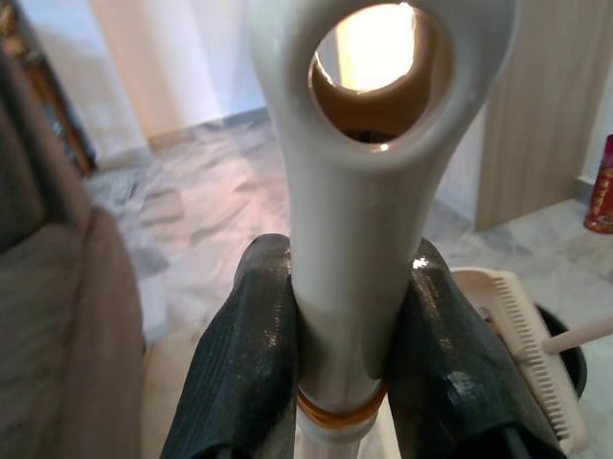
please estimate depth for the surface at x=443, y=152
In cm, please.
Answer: 6.2 cm
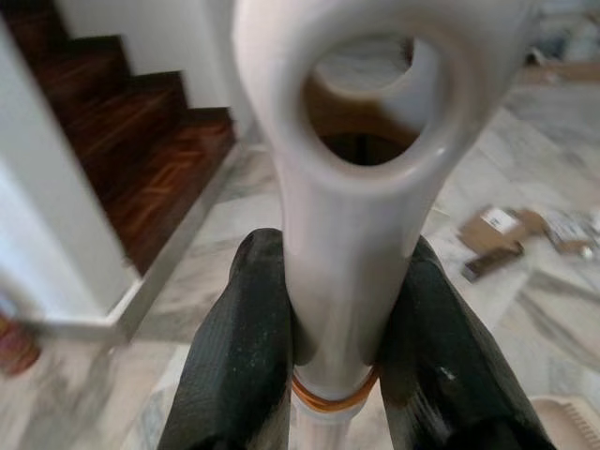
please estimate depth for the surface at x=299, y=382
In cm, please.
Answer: 8.7 cm
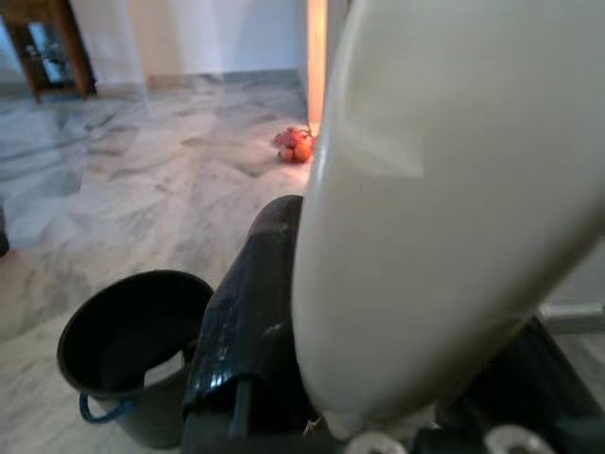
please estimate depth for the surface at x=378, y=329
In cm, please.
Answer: 7.5 cm
